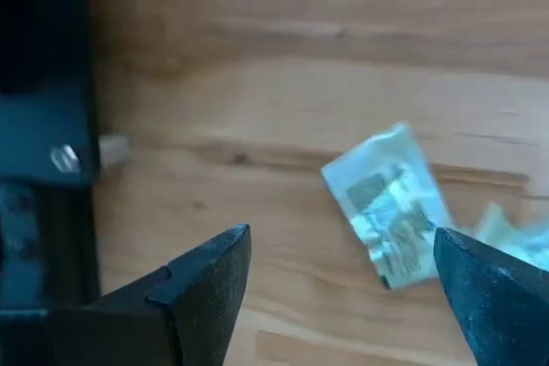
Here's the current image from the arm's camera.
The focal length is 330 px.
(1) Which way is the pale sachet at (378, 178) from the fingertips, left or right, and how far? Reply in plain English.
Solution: Laterally, the pale sachet at (378, 178) lies away from the gripper tips by 0.013 meters right.
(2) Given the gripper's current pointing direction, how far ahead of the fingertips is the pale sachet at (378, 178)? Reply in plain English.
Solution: Ignoring sideways offset, the pale sachet at (378, 178) is ahead of the fingertips along the gripper's axis by 0.021 meters.
